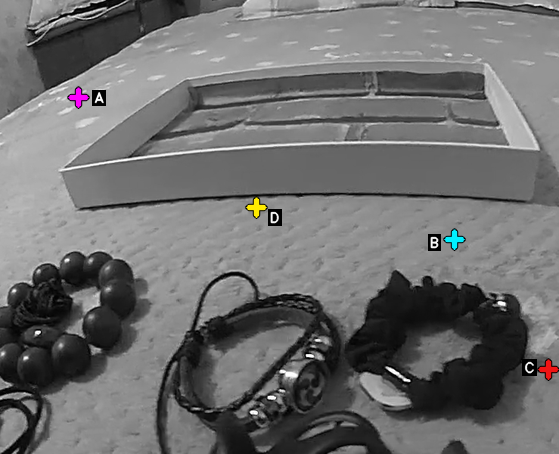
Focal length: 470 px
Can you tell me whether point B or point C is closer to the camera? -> point C
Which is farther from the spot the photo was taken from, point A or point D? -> point A
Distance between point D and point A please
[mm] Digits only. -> 665
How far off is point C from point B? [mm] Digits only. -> 94
